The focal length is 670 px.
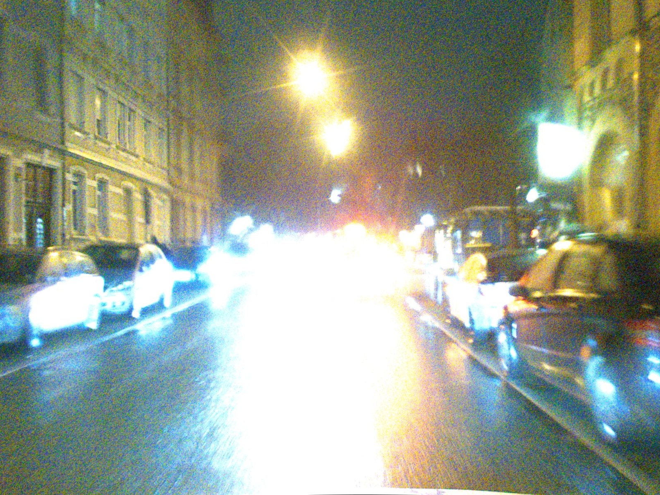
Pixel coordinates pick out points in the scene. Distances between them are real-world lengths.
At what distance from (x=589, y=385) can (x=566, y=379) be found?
853 millimetres

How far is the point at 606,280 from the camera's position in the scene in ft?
16.7

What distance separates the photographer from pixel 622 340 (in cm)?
460

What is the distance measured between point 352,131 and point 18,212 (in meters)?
47.1

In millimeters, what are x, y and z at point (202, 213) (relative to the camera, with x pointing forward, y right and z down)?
(44824, -8480, -2140)

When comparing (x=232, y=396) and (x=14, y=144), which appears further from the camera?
(x=14, y=144)

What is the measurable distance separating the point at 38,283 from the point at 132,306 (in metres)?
4.07

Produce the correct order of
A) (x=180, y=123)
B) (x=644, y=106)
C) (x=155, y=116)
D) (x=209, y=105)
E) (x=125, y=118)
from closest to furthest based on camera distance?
(x=644, y=106), (x=125, y=118), (x=155, y=116), (x=180, y=123), (x=209, y=105)

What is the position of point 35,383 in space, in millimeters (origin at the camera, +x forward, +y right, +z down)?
(7791, -3364, 1476)

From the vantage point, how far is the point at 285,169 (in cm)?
6191

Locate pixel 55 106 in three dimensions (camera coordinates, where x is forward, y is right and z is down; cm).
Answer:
(2140, -865, -425)

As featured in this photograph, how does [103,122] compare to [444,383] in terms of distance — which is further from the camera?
[103,122]

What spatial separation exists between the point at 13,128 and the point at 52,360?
11.5 metres

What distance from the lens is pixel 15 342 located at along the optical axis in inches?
373

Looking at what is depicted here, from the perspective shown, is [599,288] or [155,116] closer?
[599,288]

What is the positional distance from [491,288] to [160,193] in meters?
26.8

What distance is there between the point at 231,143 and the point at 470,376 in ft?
143

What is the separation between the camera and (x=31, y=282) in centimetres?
1050

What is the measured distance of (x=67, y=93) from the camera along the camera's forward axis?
2232 cm

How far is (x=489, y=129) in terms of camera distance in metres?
30.5

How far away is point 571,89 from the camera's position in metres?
17.7

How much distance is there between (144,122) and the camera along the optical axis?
31.3 metres

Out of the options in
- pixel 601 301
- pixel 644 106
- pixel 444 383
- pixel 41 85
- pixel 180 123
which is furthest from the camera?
pixel 180 123
